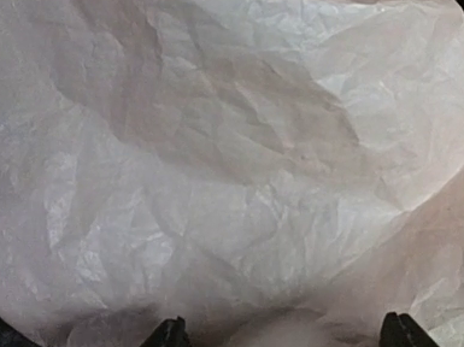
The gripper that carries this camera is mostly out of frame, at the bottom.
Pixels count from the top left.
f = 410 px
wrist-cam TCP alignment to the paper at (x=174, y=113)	Left: 1.1 in, up: 1.9 in.
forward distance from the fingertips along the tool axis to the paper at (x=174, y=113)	1.1 in.
